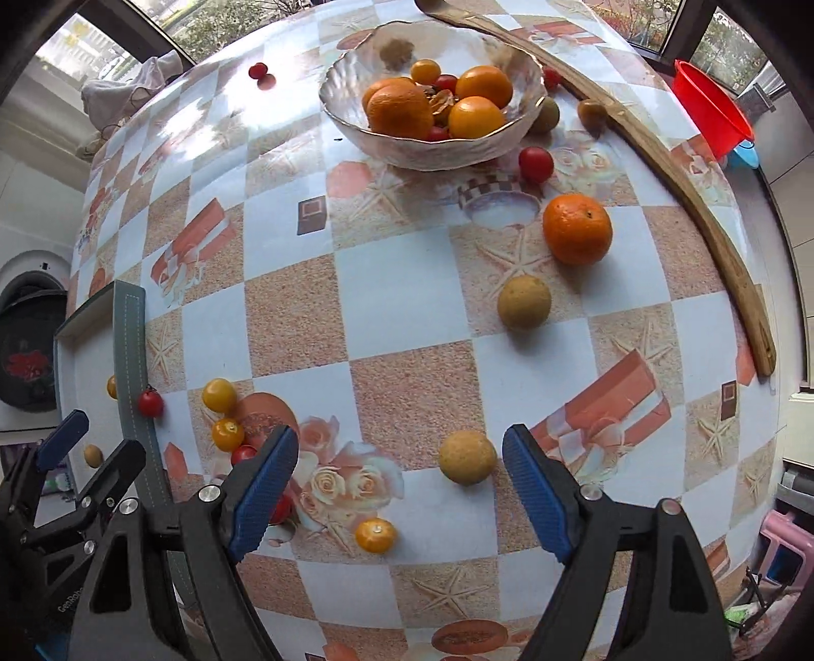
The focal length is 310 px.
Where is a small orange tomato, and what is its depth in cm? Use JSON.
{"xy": [375, 535], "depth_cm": 14.3}
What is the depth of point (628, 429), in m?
0.137
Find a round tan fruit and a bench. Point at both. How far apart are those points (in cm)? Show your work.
Round tan fruit: pixel (467, 456), depth ≈ 13.1 cm
Bench: pixel (407, 305), depth ≈ 16.4 cm
Difference across the image ≈ 7.5 cm
Depth difference = 16.4 − 13.1 = 3.3 cm
Distance = √(difference across the image² + depth difference²) = √(7.5² + 3.3²) = 8.2 cm
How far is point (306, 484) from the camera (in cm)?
16.9
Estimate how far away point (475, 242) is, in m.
0.160
